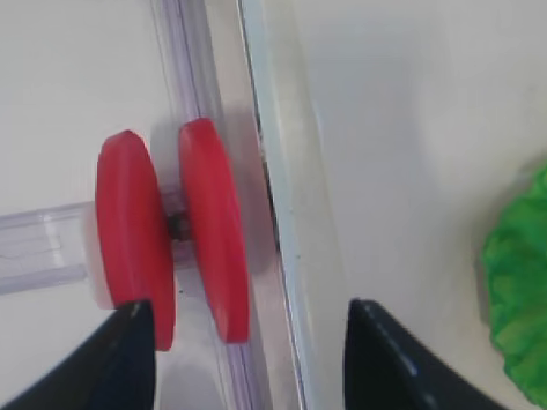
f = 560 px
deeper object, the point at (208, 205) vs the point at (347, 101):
The point at (347, 101)
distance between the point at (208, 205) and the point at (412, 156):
11.5 centimetres
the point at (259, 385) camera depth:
26.3 centimetres
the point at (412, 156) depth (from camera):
25.2 centimetres
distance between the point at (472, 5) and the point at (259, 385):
19.1 centimetres
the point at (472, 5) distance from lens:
24.3 centimetres
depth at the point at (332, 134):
24.9 centimetres
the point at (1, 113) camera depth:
24.3 centimetres
